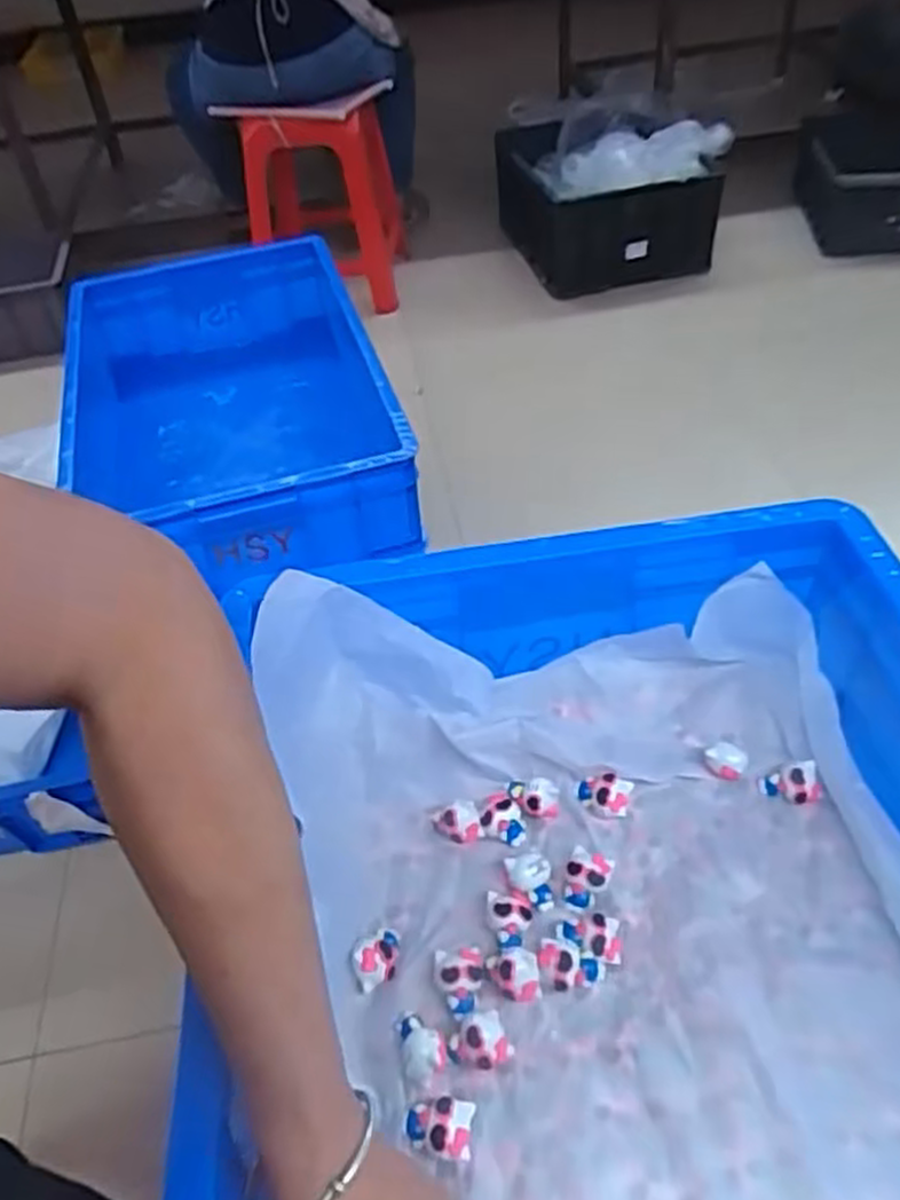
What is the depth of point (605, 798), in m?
0.512
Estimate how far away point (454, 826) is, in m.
0.508
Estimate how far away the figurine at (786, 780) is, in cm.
52.5
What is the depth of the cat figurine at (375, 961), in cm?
46.2
